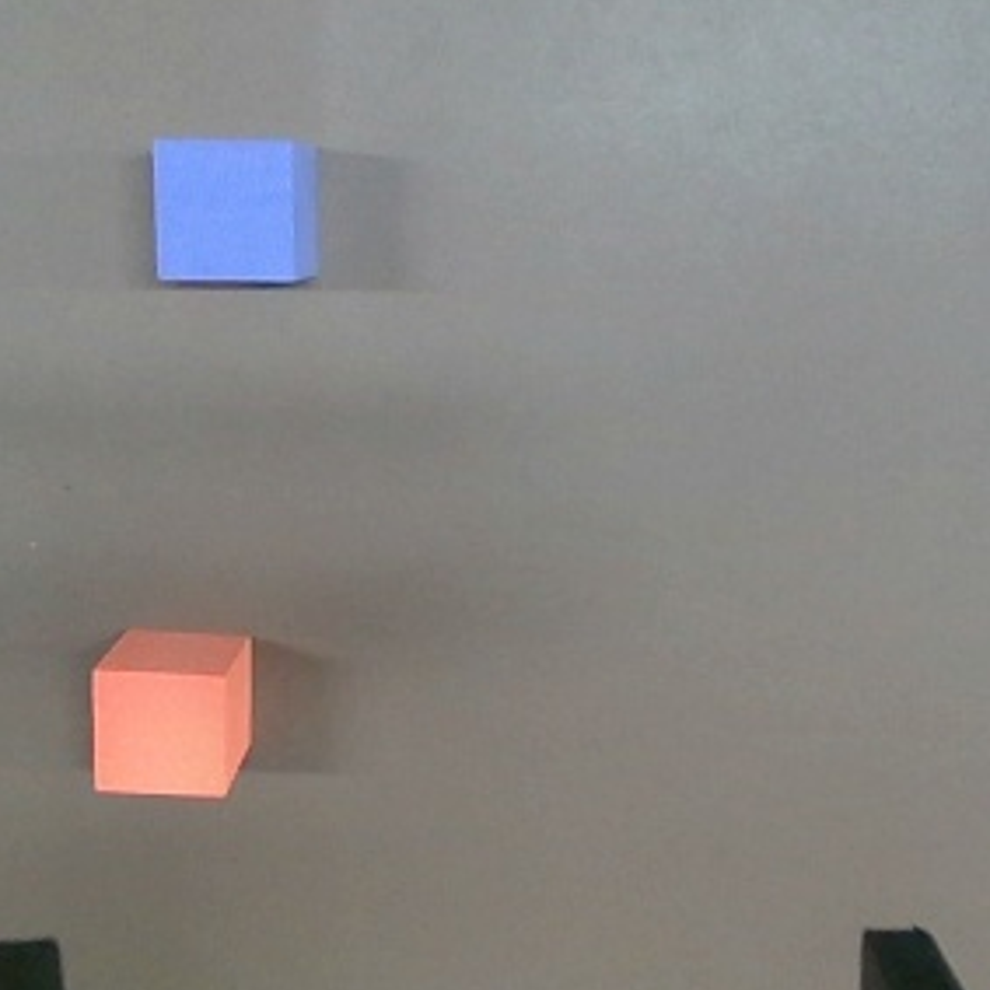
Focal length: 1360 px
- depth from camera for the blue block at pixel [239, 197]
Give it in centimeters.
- 57.1 cm
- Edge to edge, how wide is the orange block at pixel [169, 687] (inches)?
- 2.8 in
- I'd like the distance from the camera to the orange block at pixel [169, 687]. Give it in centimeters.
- 62.4 cm
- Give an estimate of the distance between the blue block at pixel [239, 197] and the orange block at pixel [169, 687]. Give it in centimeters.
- 22.6 cm
